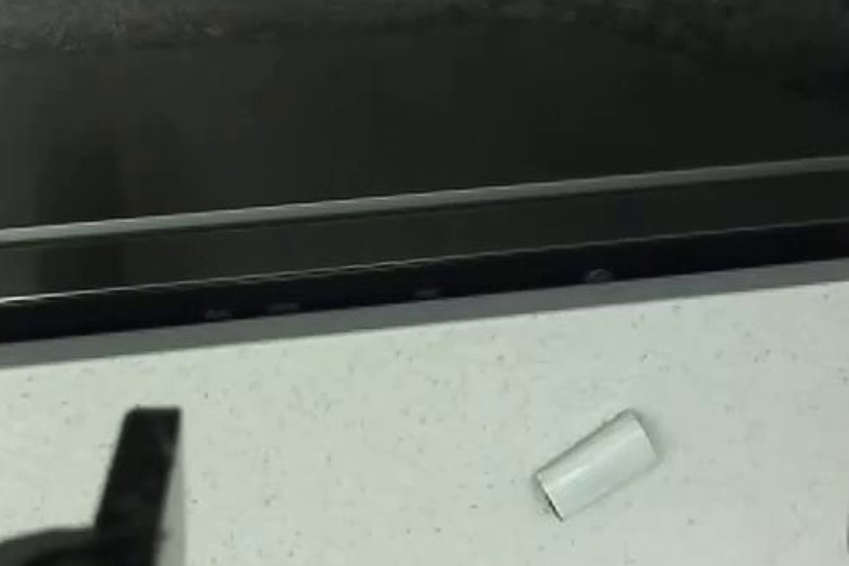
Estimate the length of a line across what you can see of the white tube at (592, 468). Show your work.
Physical size ≈ 5.2 cm
Edge pixels: (548, 497), (647, 433)
Size in pixels = √((647 - 548)² + (497 - 433)²) = 118 px
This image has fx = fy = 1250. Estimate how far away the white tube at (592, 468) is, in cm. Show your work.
Distance from the camera = focal length × physical size / size in pixels = 1250 × 5.2 / 118 = 55.1 cm
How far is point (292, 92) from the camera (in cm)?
96.6
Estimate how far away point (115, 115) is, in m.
0.906
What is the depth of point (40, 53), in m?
1.288
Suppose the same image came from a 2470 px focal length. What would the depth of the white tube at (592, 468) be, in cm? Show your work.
Distance from the camera = focal length × physical size / size in pixels = 2470 × 5.2 / 118 = 108.8 cm
